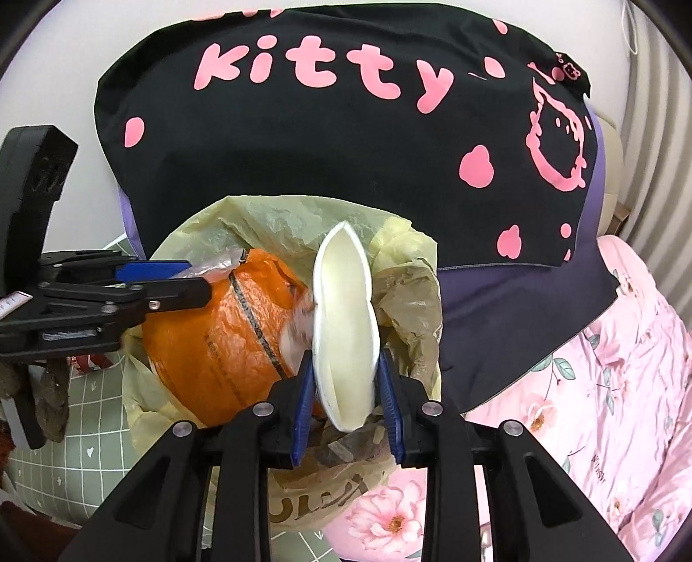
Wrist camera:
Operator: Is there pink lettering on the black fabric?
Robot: Yes, there is
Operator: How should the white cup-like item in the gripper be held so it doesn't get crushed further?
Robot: Grip it lightly by its sides, without squeezing harder than needed.
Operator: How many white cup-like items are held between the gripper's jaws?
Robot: Just one
Operator: From where this photo was taken, how far away is the point at (191, 156)?
Robot: About 8.2 inches
